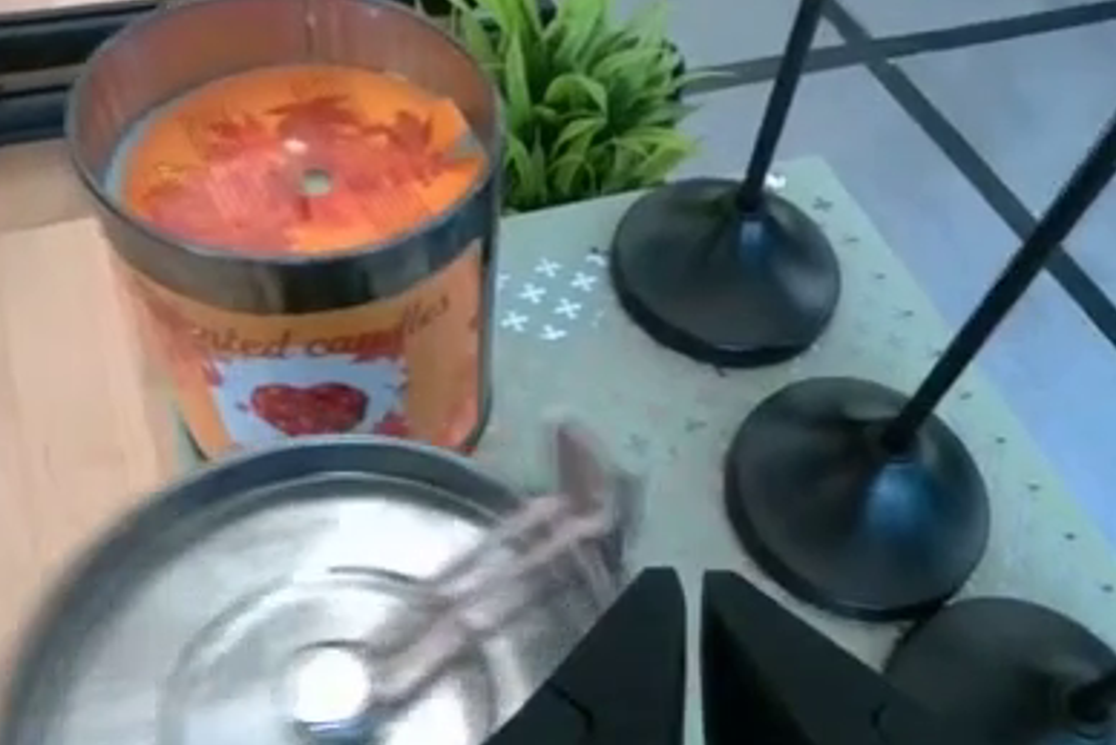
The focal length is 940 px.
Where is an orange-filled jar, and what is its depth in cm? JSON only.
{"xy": [286, 110], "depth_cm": 18.9}
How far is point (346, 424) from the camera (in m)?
0.19
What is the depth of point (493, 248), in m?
0.19
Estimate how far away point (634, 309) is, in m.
0.27
